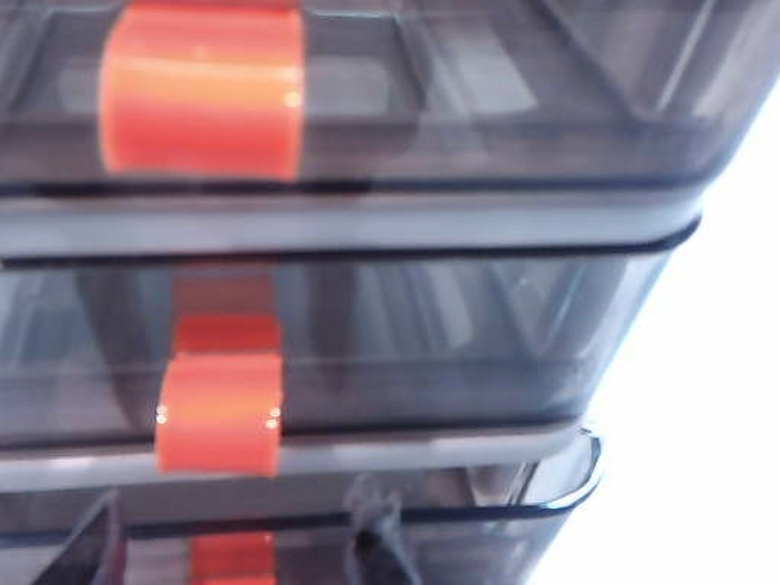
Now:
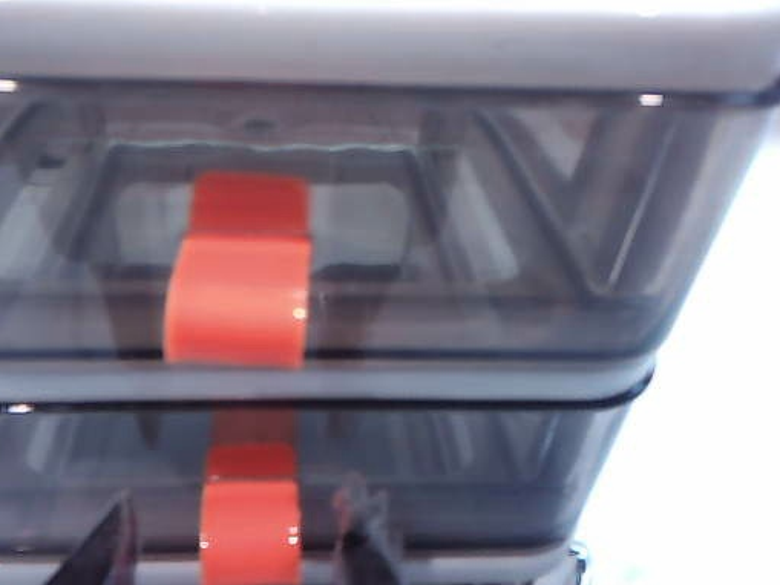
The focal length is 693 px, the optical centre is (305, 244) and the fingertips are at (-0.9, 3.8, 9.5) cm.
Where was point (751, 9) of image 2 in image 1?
out of view
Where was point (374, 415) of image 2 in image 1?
[370, 271]
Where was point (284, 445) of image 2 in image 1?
[263, 315]
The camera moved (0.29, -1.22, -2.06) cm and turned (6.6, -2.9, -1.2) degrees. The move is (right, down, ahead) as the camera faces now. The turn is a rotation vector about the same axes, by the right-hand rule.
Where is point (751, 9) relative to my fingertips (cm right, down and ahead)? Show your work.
Match in image 1: out of view, so can't triangulate
Depth by eye ≈ 8.6 cm
Right of the camera = (x − centre x) × depth ÷ focal length = (751 − 305) × 8.6 ÷ 693 = 5.5 cm
Down from the camera = (y − centre y) × depth ÷ focal length = (9 − 244) × 8.6 ÷ 693 = -2.9 cm
From the fingertips = (right, down, depth) − fingertips = (5.5, -2.9, 8.6) − (-0.9, 3.8, 9.5) = (6.4, -6.7, -0.9) cm
Between the fingers? no
